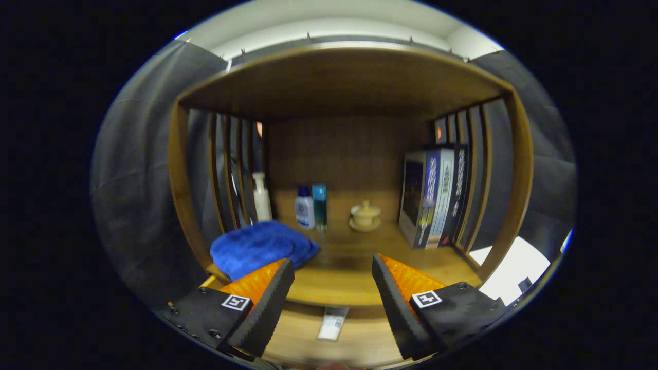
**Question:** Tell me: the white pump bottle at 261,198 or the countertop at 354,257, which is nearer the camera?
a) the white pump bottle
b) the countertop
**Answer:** b

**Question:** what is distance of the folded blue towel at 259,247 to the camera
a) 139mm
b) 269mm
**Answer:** b

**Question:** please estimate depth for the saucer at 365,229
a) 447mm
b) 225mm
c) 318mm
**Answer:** a

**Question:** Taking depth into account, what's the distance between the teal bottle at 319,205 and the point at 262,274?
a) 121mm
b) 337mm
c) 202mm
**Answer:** b

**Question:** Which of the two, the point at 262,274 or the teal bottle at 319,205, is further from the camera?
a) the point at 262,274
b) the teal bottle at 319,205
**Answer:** b

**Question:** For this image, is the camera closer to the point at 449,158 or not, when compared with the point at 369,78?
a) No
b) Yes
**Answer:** a

